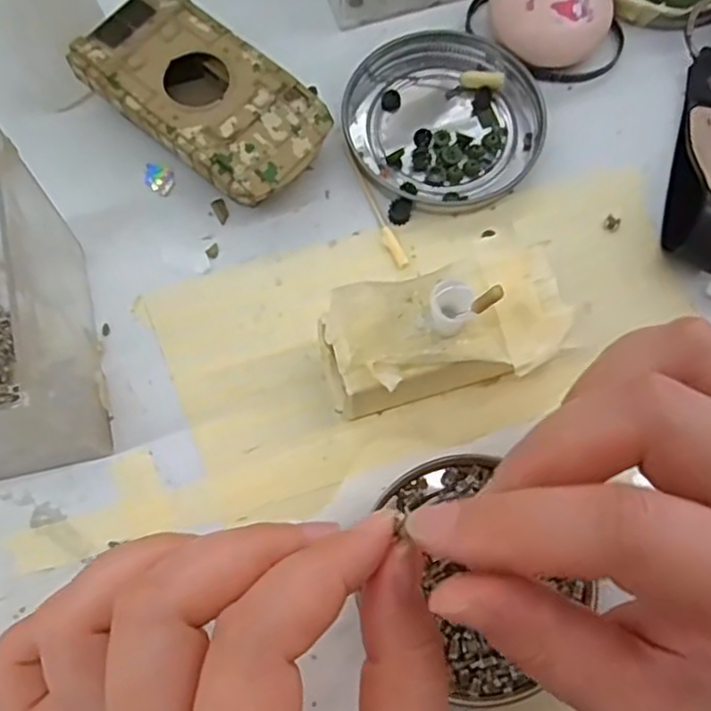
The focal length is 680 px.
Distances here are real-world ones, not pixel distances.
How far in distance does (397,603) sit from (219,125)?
188 mm

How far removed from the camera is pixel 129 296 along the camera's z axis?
0.861 ft

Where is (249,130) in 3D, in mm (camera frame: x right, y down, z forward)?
(-39, -82, 260)

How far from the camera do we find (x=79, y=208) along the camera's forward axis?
0.912 ft

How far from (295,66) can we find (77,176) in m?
0.101

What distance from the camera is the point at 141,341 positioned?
0.257 m

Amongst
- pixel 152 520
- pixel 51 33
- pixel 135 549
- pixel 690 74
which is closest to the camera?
pixel 135 549

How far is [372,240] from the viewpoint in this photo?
269 millimetres

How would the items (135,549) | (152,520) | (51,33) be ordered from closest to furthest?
1. (135,549)
2. (152,520)
3. (51,33)

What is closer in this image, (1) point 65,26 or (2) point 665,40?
(1) point 65,26

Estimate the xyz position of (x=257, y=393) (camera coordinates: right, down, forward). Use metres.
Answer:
(-0.036, 0.015, 0.251)

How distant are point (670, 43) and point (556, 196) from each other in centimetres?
8.9

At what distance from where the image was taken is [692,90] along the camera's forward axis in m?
0.292

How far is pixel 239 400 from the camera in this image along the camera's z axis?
0.250 metres

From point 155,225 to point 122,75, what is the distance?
5.5cm

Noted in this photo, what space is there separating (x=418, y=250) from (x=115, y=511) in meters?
0.149

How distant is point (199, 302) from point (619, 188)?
0.563 feet

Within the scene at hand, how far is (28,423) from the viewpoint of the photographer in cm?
23.4

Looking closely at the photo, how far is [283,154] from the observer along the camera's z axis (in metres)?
0.260

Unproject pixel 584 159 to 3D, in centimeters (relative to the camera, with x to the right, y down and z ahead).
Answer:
(9.2, -7.8, 28.1)

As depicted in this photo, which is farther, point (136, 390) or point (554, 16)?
point (554, 16)

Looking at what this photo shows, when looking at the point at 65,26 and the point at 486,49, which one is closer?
the point at 65,26

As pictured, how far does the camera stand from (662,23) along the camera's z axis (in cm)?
30.0
